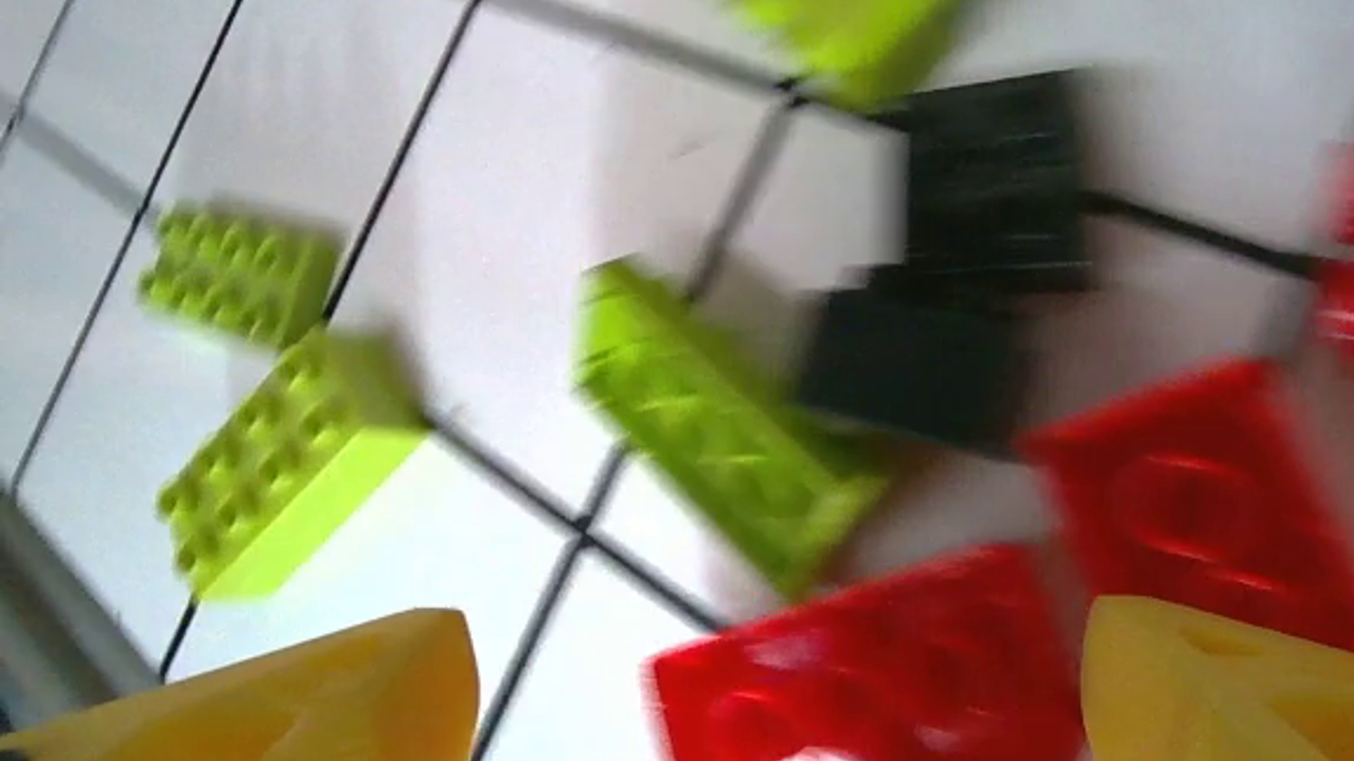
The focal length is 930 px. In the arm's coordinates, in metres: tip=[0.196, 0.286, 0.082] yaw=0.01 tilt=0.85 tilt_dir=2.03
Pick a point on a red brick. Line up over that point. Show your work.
Red brick: at (874, 712)
Spot straight below the gripper: (931, 623)
Error right in the image ≈ -0.009 m
Error up in the image ≈ -0.013 m
Image right, in the arm's axes = (cos(yaw), sin(yaw)) = (cos(0.01), sin(0.01)) = (1.000, 0.010)
Image up, in the arm's axes = (-sin(yaw), cos(yaw)) = (-0.010, 1.000)
Move = error right · image right + error up · image up = -0.009 · (1.000, 0.010) + (-0.013) · (-0.010, 1.000) = (-0.009, -0.013) m
Target = tip + move = (0.196, 0.286) + (-0.009, -0.013) = (0.187, 0.273) m
Distance to move = √((-0.009)² + (-0.013)²) = 0.016 m
Lined up before the move (within 0.02 m)? 0.016 < 0.02, so yes
